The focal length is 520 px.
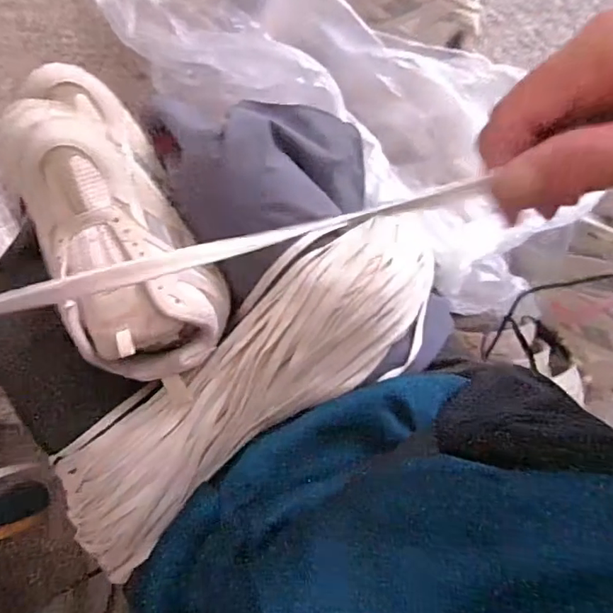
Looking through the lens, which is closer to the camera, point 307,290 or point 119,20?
point 307,290

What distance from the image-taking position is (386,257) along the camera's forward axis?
43.2cm

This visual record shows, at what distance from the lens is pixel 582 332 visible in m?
0.805

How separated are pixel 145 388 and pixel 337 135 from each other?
11.86 inches

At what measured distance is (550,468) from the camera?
333mm

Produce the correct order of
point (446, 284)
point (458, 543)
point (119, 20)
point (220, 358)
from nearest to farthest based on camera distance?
point (458, 543) < point (220, 358) < point (446, 284) < point (119, 20)

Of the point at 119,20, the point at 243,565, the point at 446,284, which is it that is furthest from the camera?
the point at 119,20

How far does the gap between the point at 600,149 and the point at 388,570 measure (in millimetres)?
281

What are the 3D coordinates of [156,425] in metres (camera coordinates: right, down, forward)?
(-0.128, 0.103, 0.427)

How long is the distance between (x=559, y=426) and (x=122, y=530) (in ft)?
1.155

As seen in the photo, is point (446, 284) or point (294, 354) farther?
point (446, 284)

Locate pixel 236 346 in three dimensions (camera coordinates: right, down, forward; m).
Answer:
(-0.059, 0.035, 0.428)

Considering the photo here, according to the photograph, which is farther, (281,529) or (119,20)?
(119,20)

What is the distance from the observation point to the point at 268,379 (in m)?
0.418

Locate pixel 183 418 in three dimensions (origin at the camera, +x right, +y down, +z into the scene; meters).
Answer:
(-0.104, 0.096, 0.425)

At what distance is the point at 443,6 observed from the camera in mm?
759

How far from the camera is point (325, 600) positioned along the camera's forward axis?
1.172ft

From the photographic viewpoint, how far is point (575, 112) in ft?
0.739

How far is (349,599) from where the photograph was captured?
1.161 ft

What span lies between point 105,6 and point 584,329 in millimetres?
800

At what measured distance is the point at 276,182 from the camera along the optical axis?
1.421 feet

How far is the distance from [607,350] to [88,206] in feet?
2.355

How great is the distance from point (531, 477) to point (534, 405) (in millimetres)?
72
